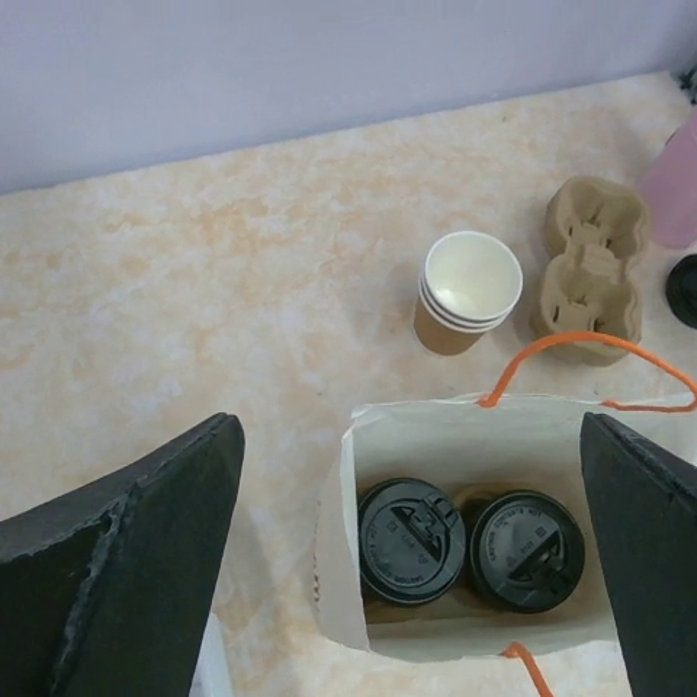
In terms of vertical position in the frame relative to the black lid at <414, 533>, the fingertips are further up.
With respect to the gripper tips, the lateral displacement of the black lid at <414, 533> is 0.3 cm right.
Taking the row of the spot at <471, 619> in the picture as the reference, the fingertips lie above it.
